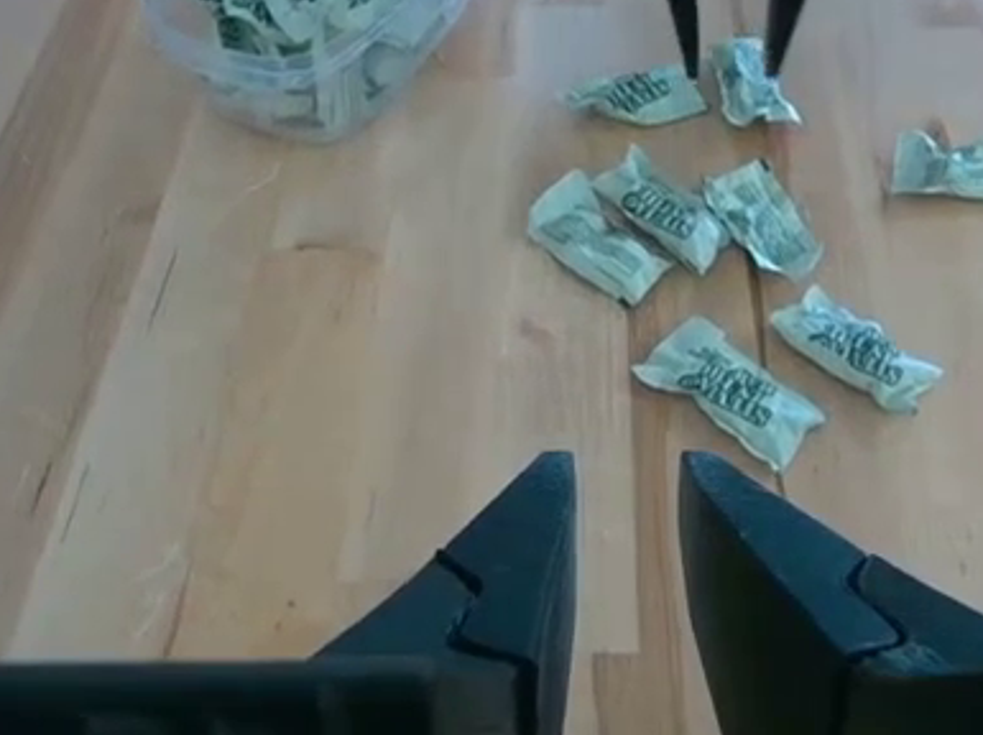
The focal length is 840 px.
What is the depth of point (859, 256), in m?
0.299
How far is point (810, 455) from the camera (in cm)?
25.9
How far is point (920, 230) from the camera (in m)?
0.304
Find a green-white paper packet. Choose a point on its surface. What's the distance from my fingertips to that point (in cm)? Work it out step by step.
Where the fingertips would meet: at (644, 498), depth: about 10.9 cm
Green-white paper packet: at (698, 368), depth: about 27.1 cm
Ahead = object depth - fingertip depth = 27.1 - 10.9 = 16.2 cm
Right of the fingertips: about 3.3 cm
Down from the fingertips: about -1.5 cm
Distance = sqrt(ahead^2 + right^2 + down^2) = sqrt(16.2^2 + 3.3^2 + (-1.5)^2) = 16.6 cm
